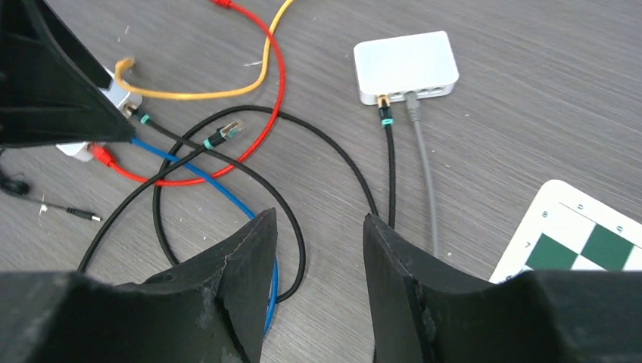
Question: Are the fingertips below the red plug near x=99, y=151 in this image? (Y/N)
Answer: Y.

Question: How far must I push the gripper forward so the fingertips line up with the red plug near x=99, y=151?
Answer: About 6.9 inches.

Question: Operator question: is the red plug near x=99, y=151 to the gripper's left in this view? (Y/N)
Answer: Y.

